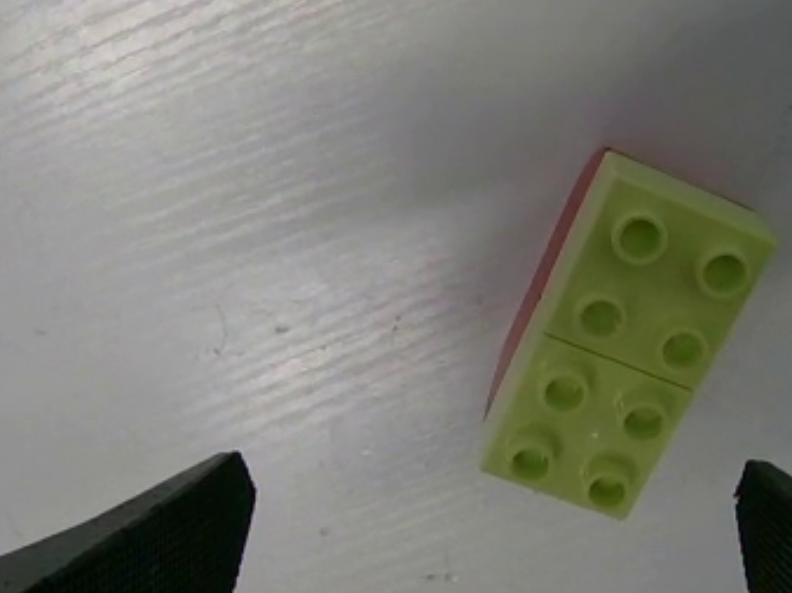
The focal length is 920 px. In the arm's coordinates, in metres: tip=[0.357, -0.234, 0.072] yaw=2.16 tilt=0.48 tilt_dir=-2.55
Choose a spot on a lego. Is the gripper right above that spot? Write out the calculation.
Lego: pixel (579, 427)
Going straight down, the gripper lands at: (497, 401)
Offset right in the picture ~ 0.015 m
Offset up in the picture ~ -0.004 m
Picture right, in the arm's axes = (cos(yaw), sin(yaw)) = (cos(2.16), sin(2.16)) = (-0.556, 0.831)
Picture up, in the arm's axes = (-sin(yaw), cos(yaw)) = (-0.831, -0.556)
Move = offset right * picture right + offset up * picture up = 0.015 * (-0.556, 0.831) + (-0.004) * (-0.831, -0.556) = (-0.005, 0.015) m
New position = tip + move = (0.357, -0.234) + (-0.005, 0.015) = (0.352, -0.219) m
Length of the move = sqrt((-0.005)**2 + 0.015**2) = 0.016 m
Lined up (within 0.02 m)? 0.016 < 0.02, so yes
